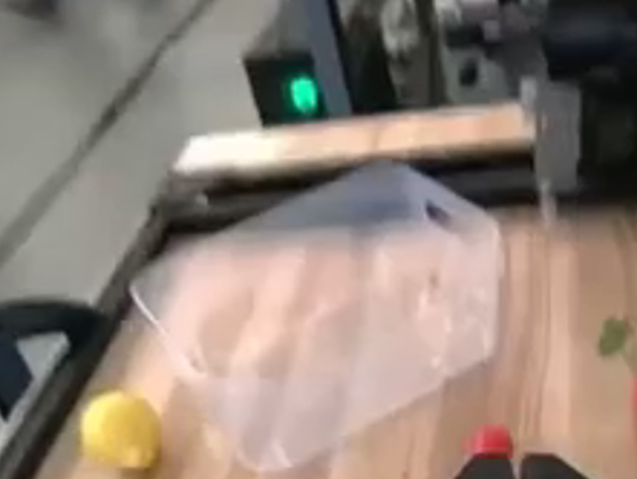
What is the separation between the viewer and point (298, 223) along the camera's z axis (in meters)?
0.77

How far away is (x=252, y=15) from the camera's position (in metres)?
4.22

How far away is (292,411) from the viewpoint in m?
0.58

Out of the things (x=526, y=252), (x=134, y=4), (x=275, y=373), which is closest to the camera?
(x=275, y=373)

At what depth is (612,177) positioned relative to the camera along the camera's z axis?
686mm

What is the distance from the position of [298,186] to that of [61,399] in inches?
11.34

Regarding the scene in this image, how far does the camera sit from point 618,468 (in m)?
0.47

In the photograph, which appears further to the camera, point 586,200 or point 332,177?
point 332,177

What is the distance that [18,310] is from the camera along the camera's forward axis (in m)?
0.67

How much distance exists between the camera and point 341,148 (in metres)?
0.85

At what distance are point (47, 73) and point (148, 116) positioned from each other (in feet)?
2.79

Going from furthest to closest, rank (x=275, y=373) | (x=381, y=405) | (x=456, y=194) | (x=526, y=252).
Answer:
(x=456, y=194) → (x=526, y=252) → (x=275, y=373) → (x=381, y=405)

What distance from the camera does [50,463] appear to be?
59.3 cm

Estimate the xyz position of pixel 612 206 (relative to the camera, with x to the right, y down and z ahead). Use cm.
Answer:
(22.4, -2.6, 69.5)

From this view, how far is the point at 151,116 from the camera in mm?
3502

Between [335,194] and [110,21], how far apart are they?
4.01m

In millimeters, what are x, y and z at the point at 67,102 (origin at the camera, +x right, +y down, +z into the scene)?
(-938, -509, 3794)

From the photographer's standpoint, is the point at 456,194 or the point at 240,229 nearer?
the point at 456,194

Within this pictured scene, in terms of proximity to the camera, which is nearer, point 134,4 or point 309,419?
point 309,419

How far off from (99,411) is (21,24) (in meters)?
4.60

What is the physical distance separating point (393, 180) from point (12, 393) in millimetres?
329

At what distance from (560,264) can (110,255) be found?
2.17 metres

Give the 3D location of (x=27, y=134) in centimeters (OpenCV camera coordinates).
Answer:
(-104.1, -37.0, 362.1)
